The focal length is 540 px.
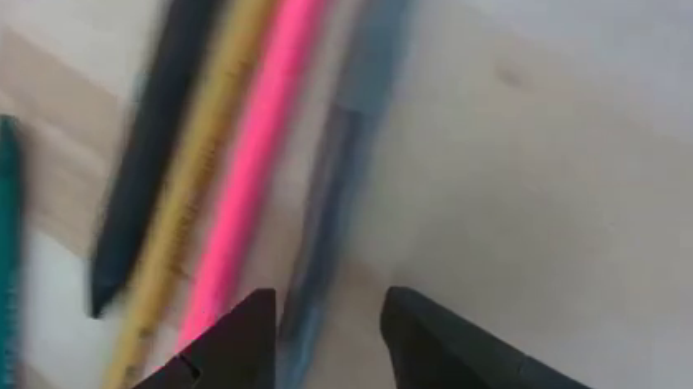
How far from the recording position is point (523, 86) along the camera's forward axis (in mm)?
100

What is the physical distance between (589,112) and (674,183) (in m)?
0.019

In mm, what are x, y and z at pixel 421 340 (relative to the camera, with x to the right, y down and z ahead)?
(12, 24, 90)

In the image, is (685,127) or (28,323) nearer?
(685,127)

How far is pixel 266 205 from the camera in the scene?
11.0 cm

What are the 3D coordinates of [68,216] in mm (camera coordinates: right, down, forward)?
(-65, 5, 118)

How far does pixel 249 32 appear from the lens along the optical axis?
0.101m

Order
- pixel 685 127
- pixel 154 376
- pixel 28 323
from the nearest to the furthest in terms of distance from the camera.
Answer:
1. pixel 154 376
2. pixel 685 127
3. pixel 28 323

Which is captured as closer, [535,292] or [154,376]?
[154,376]

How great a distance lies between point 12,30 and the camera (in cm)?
11.3

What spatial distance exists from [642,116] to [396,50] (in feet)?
0.143

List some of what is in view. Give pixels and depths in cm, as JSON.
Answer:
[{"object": "grey pen", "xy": [358, 83], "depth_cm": 10.4}]

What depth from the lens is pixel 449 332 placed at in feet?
0.283

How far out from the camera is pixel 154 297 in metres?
0.113

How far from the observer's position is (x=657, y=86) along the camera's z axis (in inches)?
3.82

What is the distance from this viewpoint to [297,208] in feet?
0.359

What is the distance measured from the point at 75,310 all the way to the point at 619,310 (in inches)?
4.61
